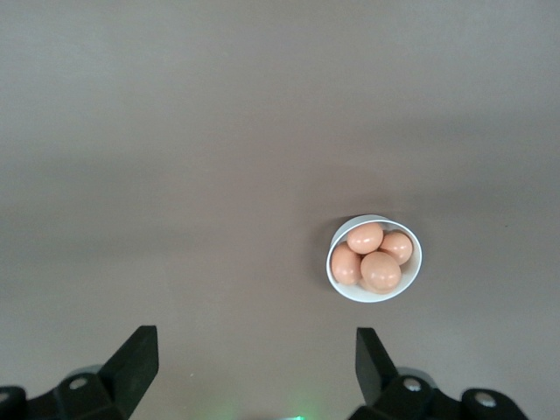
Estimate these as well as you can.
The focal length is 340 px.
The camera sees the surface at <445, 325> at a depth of 52 cm.
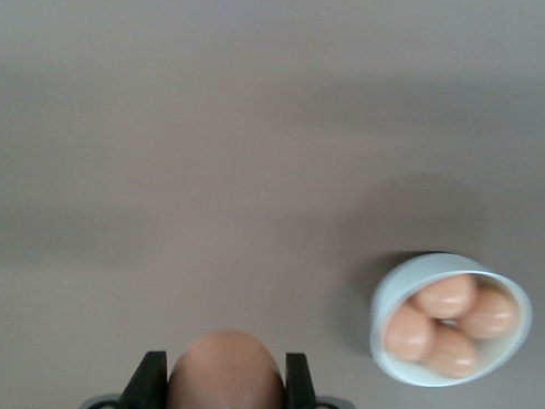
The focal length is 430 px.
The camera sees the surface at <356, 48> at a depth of 29 cm.
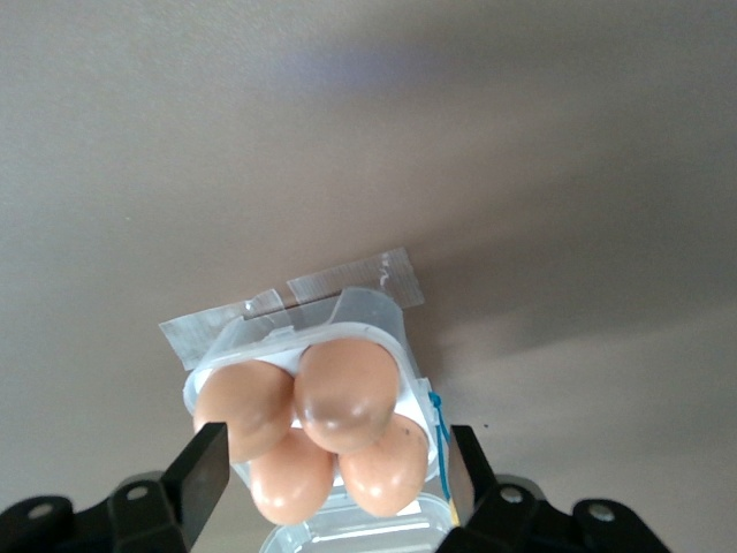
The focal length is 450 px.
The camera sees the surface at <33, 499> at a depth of 11 cm.
